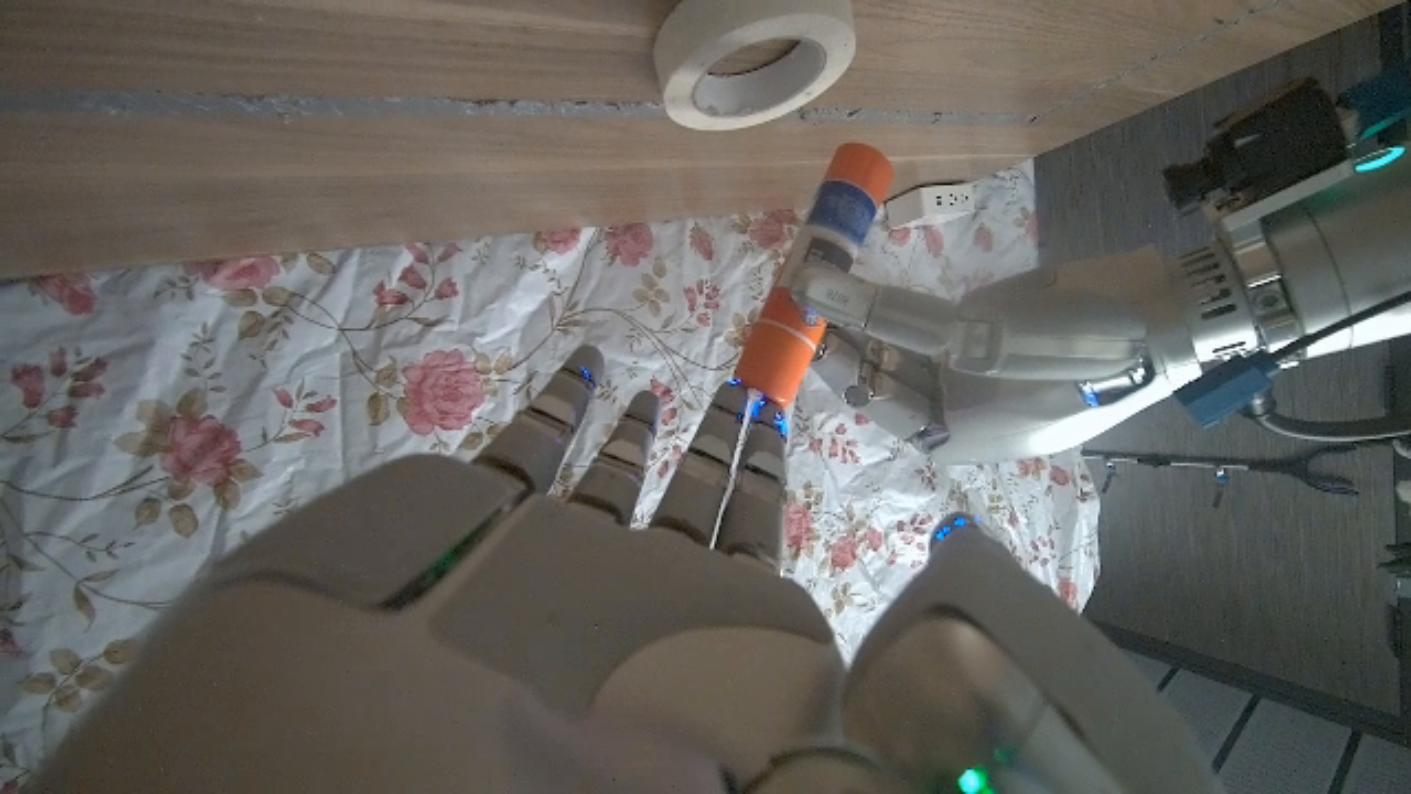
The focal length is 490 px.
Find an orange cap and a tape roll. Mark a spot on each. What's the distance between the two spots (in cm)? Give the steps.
Orange cap: pixel (860, 166), depth: about 19.4 cm
Tape roll: pixel (708, 36), depth: about 24.0 cm
Difference in the image plane: about 10.0 cm
Depth difference = 24.0 - 19.4 = 4.6 cm
Straight-line distance = sqrt(difference in the image plane^2 + depth difference^2) = sqrt(10.0^2 + 4.6^2) = 11.0 cm
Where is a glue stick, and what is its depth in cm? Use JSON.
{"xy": [785, 334], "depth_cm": 19.1}
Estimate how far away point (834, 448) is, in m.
0.72
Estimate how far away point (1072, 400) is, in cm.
20.4
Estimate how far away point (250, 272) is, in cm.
44.0
